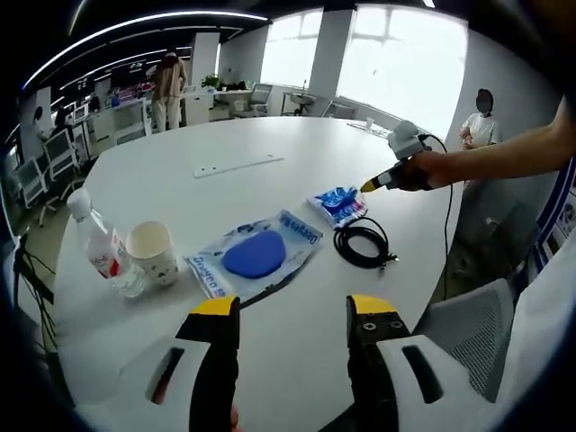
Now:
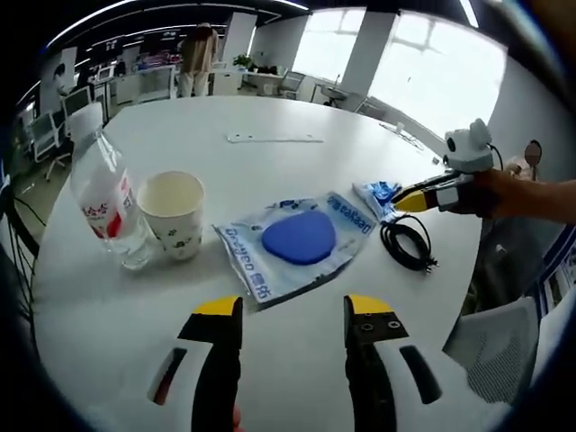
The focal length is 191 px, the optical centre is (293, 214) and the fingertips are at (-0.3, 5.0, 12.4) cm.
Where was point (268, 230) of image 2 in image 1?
[227, 254]
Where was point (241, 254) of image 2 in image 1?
[206, 276]
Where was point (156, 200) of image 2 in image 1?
[139, 246]
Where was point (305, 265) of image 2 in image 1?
[258, 278]
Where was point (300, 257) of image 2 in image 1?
[254, 272]
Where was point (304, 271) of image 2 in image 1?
[257, 283]
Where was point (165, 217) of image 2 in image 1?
[146, 258]
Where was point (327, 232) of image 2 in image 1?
[277, 248]
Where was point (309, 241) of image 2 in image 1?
[261, 258]
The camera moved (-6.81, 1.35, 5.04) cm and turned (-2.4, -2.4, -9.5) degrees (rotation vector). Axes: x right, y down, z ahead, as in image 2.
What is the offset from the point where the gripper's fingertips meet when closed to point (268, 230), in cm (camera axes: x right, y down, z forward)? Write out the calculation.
Match in image 1: (227, 254)
Lens distortion: too large to triangulate
Depth ~ 23.9 cm
Right of the camera = (x - centre x) * depth / focal length = (268 - 293) * 23.9 / 191 = -3.1 cm
Down from the camera = (y - centre y) * depth / focal length = (230 - 214) * 23.9 / 191 = 2.0 cm
Offset = (right, down, depth) - fingertips = (-3.1, 2.0, 23.9) - (-0.3, 5.0, 12.4) = (-2.8, -3.0, 11.5) cm
Is that point where the fingertips would close? no
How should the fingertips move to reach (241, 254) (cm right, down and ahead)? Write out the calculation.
Match in image 1: (206, 276)
Lens distortion: too large to triangulate
Depth ~ 19.5 cm
Right of the camera ~ -5.6 cm
Down from the camera ~ 4.2 cm
Offset = (right, down, depth) - fingertips = (-5.6, 4.2, 19.5) - (-0.3, 5.0, 12.4) = (-5.3, -0.8, 7.1) cm
Is that point where the fingertips would close? no
